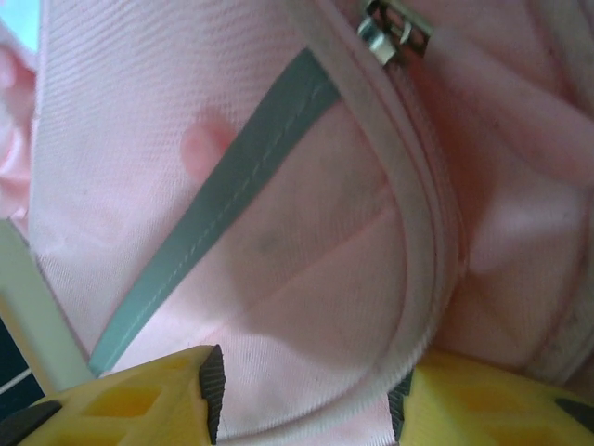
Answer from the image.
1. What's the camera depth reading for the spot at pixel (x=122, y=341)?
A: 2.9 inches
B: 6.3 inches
B
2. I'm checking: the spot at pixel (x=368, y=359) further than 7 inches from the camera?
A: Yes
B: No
B
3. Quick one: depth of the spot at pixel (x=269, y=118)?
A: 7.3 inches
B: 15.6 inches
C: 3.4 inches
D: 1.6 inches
C
